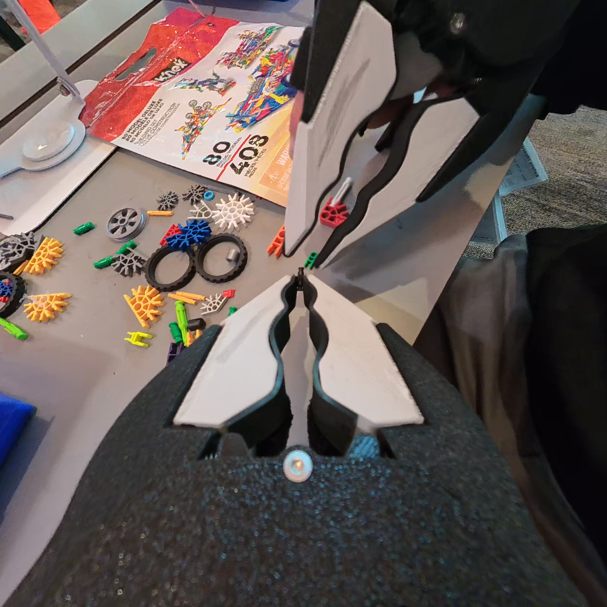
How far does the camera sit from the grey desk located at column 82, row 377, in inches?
7.6 in

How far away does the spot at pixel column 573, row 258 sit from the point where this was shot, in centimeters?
20.0 cm

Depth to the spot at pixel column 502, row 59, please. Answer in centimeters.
9.8 cm

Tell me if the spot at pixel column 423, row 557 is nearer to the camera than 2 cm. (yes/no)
No

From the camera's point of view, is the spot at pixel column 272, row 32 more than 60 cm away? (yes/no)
No

